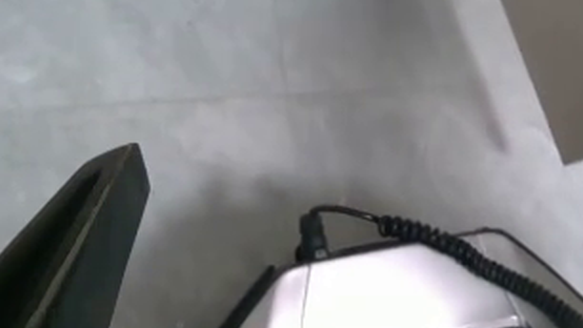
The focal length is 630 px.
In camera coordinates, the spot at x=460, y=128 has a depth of 89.8 centimeters.
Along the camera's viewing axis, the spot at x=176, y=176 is 80.4 centimeters out.
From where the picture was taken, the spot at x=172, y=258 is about 78.4 centimeters away.
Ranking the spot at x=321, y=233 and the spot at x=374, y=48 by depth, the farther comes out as the spot at x=374, y=48.
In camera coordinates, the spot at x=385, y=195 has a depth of 85.4 centimeters.
